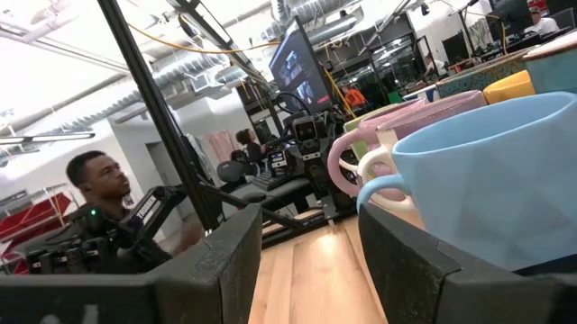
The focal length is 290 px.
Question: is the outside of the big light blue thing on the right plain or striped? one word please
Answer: plain

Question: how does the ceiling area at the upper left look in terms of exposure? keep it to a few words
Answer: very bright, almost washed out

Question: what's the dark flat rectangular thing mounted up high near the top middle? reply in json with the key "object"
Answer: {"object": "monitor"}

Question: The blue mug near (x=488, y=180) — depth, in feet? Tell me briefly.
Answer: It's 0.4 feet away.

